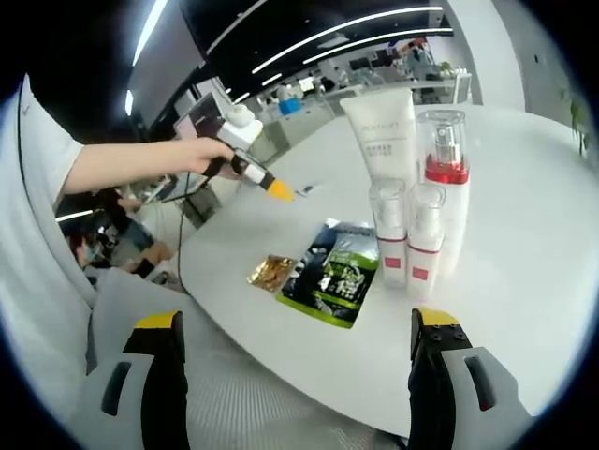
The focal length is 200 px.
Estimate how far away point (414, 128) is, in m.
0.12
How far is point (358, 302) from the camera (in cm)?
20.0
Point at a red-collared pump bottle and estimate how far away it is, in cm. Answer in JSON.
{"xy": [448, 203], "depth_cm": 12.0}
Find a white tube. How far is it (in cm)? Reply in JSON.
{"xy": [382, 141], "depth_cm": 13.7}
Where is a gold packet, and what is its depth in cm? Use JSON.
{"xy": [270, 273], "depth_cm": 30.0}
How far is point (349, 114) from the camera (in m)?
0.14
